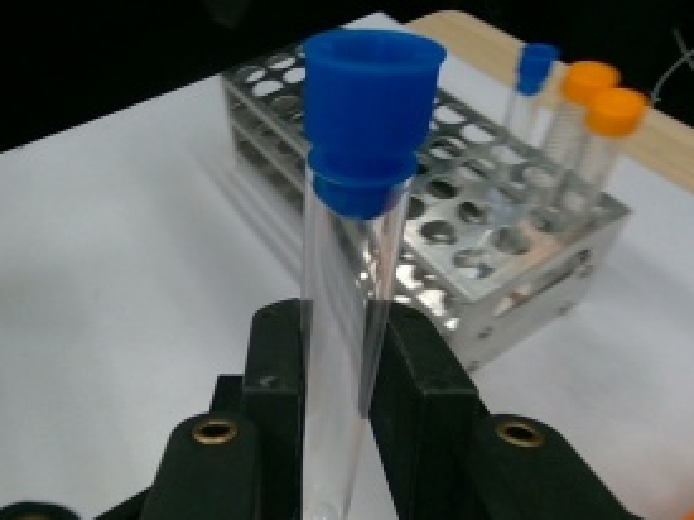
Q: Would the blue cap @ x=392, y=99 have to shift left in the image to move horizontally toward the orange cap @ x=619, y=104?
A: no
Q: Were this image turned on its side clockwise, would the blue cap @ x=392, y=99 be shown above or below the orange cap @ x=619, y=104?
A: above
